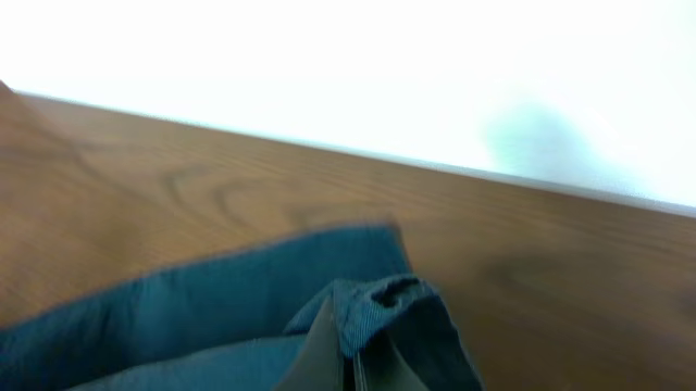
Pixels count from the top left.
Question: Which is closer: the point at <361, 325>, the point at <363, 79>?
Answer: point at <361, 325>

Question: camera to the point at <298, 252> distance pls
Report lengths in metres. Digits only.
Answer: 0.341

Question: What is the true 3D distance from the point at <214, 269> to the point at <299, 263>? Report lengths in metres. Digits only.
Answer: 0.085

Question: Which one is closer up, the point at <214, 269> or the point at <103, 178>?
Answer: point at <214, 269>

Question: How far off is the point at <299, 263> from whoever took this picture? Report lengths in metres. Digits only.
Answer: 0.334

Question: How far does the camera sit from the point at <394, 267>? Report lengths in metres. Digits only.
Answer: 0.317

